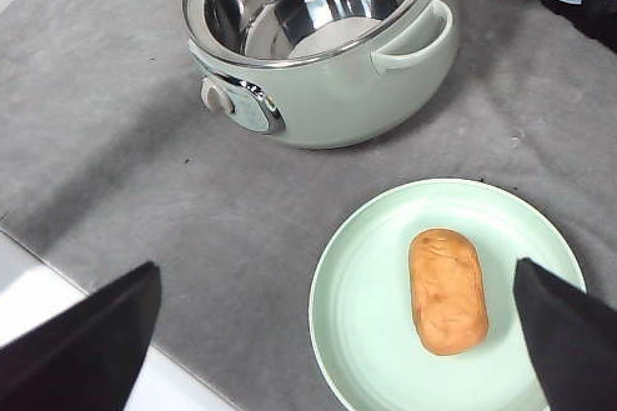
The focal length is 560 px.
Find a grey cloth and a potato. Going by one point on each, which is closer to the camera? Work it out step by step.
Grey cloth: pixel (73, 129), depth ≈ 65.9 cm
Potato: pixel (447, 300), depth ≈ 38.7 cm
Compare the depths: 38.7 < 65.9
Closer: potato
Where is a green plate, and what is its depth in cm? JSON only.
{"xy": [478, 395], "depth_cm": 38.8}
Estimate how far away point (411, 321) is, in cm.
42.7
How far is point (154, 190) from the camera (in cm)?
57.4
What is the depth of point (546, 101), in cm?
50.9
